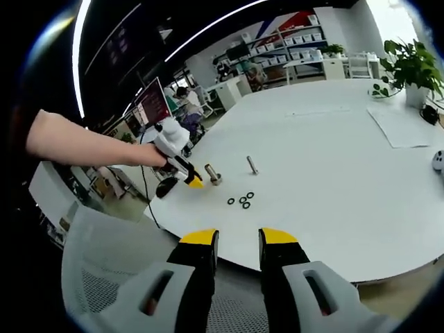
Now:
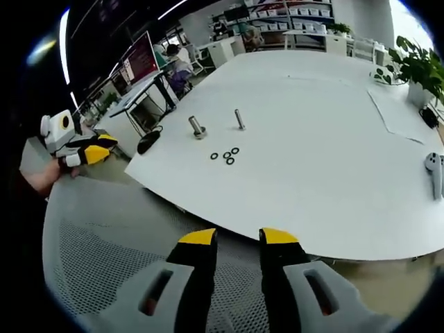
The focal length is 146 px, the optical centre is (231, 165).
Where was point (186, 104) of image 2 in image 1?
[201, 151]
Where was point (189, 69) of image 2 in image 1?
[199, 112]
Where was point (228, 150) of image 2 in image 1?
[244, 195]
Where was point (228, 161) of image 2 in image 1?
[244, 206]
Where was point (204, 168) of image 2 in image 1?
[222, 214]
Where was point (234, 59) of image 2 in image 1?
[242, 100]
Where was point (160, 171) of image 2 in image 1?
[180, 216]
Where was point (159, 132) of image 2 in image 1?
[176, 178]
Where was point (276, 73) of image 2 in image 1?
[282, 112]
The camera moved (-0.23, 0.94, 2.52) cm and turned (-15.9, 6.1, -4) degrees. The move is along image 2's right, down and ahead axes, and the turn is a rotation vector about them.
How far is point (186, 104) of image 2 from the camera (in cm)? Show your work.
Match in image 1: (201, 151)
Lens distortion: too large to triangulate
Estimated depth ≈ 58.1 cm
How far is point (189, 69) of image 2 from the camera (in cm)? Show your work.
Match in image 1: (199, 112)
Lens distortion: too large to triangulate
Estimated depth ≈ 260.9 cm
